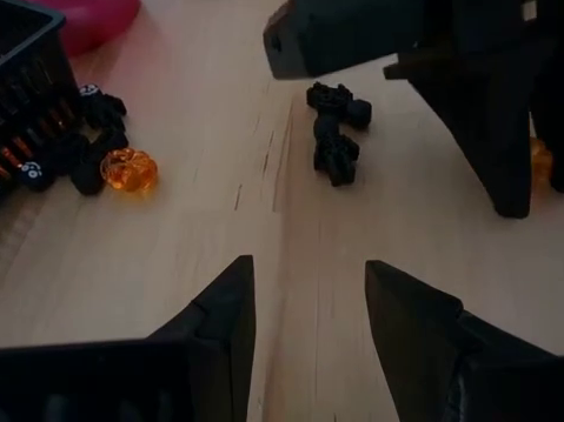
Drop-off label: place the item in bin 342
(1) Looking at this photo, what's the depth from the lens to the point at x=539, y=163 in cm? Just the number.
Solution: 15.6
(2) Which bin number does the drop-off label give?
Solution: 342
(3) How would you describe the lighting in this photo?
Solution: The scene is dimly lit, so the dark objects show little detail.
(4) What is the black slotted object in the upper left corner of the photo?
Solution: A basket
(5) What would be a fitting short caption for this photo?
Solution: Robot grippers over small toys on a wooden table
